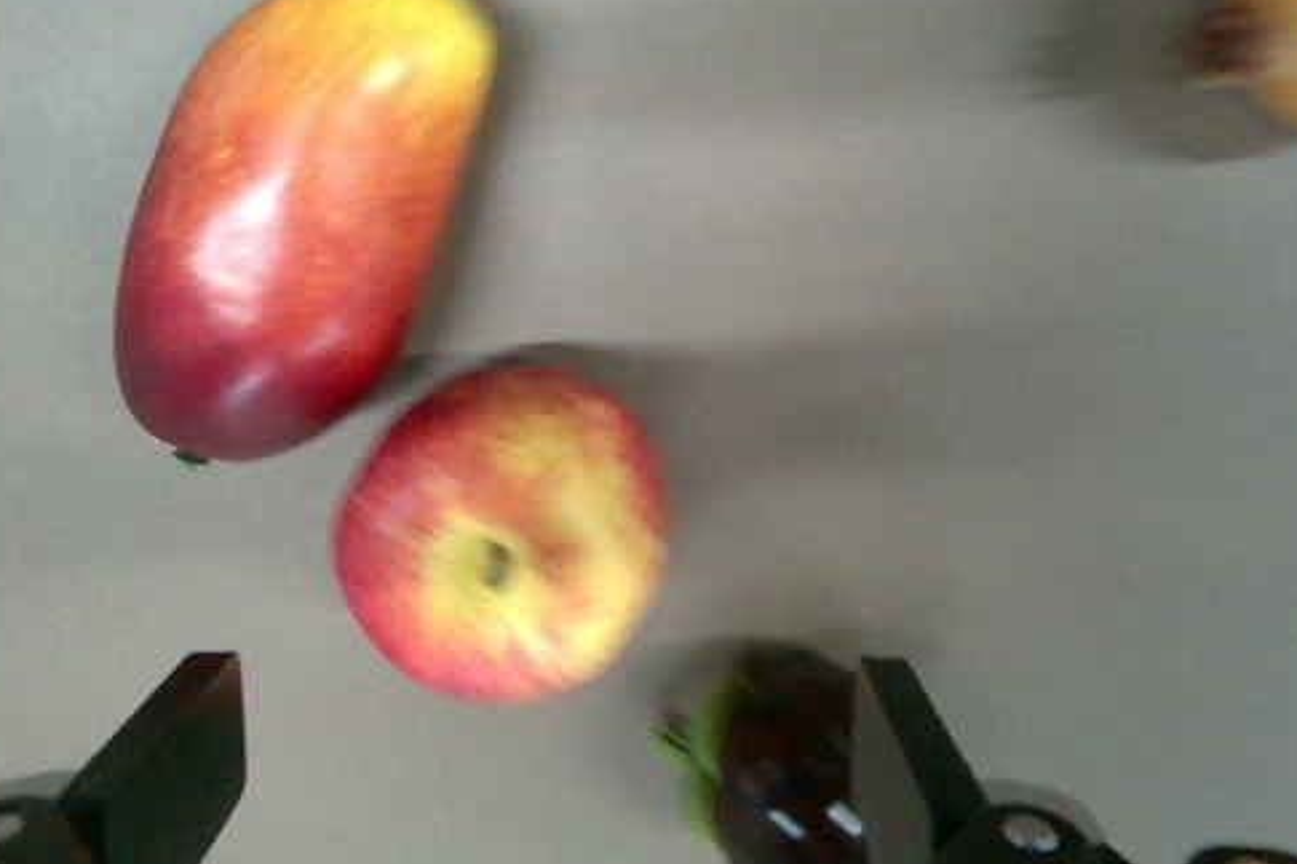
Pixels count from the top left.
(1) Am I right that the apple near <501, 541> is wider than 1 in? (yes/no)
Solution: Yes.
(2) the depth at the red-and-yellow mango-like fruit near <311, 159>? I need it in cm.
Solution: 20.8 cm.
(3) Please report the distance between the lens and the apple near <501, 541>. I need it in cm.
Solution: 21.5 cm.
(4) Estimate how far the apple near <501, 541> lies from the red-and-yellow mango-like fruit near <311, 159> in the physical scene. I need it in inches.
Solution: 3.4 in.
